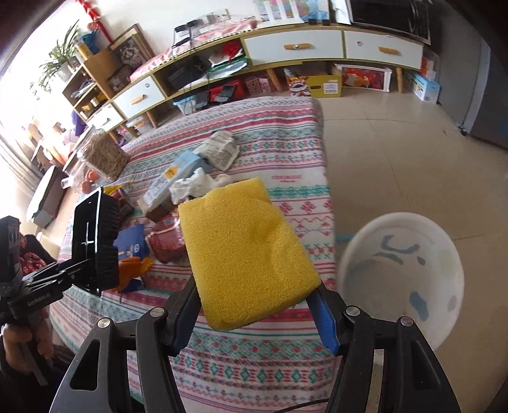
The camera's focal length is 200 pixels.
The physical width of the yellow sponge @ 248,254 comes out to 0.055 metres.
The distance between the lens and the yellow sponge @ 248,254 is 0.094 metres.
